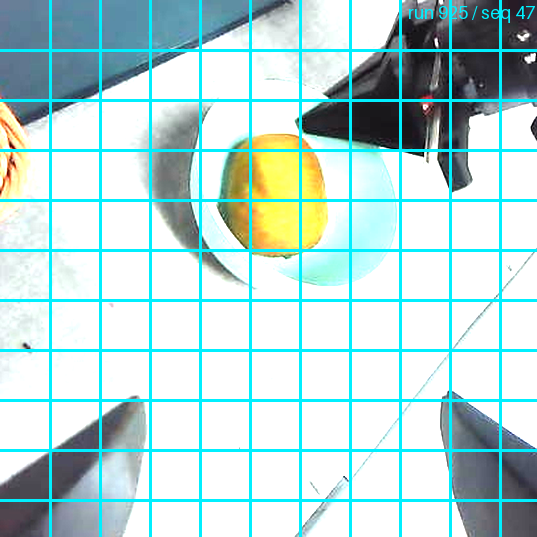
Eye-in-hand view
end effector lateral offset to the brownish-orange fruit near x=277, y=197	Left by 10 millimeters.
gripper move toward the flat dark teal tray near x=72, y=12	Left by 130 millimeters / up by 86 millimeters / forward by 274 millimeters.
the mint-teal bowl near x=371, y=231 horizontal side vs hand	Right.
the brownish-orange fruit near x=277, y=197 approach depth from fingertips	203 millimeters.
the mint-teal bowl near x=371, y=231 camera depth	335 millimeters.
